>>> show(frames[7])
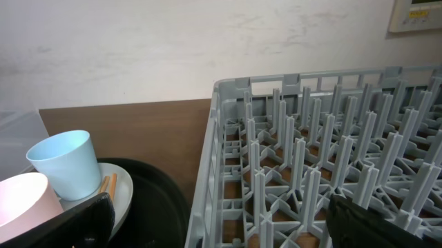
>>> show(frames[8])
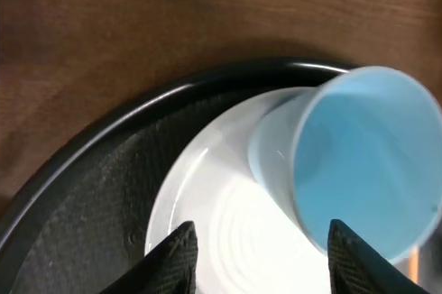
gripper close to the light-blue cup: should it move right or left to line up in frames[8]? right
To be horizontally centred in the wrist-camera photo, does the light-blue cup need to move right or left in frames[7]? right
